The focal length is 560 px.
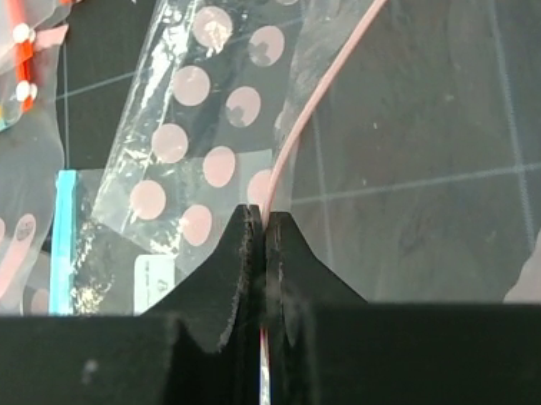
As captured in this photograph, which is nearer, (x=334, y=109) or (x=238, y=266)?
(x=238, y=266)

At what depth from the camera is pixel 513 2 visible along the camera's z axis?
0.27 meters

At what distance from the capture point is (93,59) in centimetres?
41.6

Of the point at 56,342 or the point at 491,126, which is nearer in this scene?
the point at 56,342

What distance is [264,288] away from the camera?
96mm

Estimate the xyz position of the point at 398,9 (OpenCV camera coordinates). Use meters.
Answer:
(0.070, -0.105, 0.296)

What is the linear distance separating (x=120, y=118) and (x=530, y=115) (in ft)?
0.88

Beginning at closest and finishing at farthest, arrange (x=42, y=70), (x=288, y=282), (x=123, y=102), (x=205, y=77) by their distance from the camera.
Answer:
(x=288, y=282) → (x=205, y=77) → (x=123, y=102) → (x=42, y=70)

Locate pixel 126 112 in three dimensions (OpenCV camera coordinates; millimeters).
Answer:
(-101, -64, 393)

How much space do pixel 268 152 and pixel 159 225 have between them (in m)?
0.09

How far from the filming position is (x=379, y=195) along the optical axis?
11.87 inches

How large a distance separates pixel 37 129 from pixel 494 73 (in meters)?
0.34

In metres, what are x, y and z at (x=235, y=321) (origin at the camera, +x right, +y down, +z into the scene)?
(-0.005, 0.016, 0.077)

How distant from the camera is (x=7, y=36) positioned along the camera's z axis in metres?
0.45

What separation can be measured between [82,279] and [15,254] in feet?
0.23

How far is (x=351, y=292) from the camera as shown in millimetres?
93

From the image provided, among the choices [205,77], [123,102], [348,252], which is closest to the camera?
[348,252]

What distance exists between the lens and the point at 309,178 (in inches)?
12.80

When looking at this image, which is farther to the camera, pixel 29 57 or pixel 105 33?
pixel 29 57

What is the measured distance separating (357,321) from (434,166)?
26.5 cm

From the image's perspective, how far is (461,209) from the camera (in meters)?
0.28

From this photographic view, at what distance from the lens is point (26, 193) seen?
1.440ft

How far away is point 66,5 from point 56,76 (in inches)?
2.22
